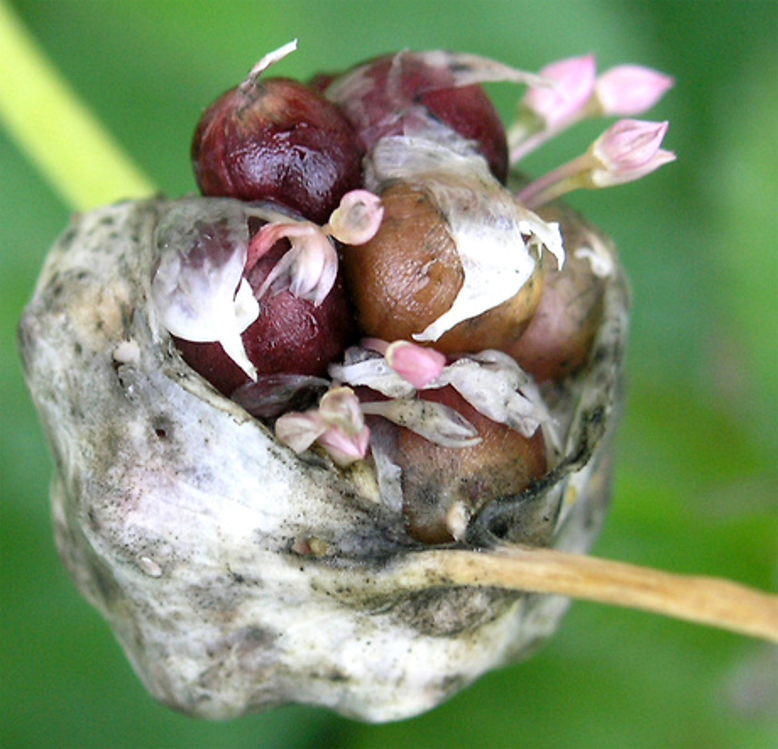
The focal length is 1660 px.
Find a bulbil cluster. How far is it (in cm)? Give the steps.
Location: (401, 266)
Endpoints: (269, 423), (579, 58)
Apparent size = sqrt((579 - 269)**2 + (423 - 58)**2) = 479 px
Real size ~ 2.2 cm
Distance from the camera = focal length * real size / apparent size = 1660 * 2.2 / 479 = 7.6 cm
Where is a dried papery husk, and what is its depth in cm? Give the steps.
Location: (264, 513)
Endpoints: (31, 391), (548, 634)
Apparent size = sqrt((548 - 31)**2 + (634 - 391)**2) = 571 px
Real size ~ 2.8 cm
Distance from the camera = focal length * real size / apparent size = 1660 * 2.8 / 571 = 8.1 cm
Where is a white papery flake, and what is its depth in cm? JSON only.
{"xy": [205, 278], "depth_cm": 7.4}
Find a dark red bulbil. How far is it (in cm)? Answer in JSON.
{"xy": [427, 95], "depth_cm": 8.3}
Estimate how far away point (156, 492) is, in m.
0.078
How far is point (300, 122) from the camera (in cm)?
7.8
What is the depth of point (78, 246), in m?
0.084
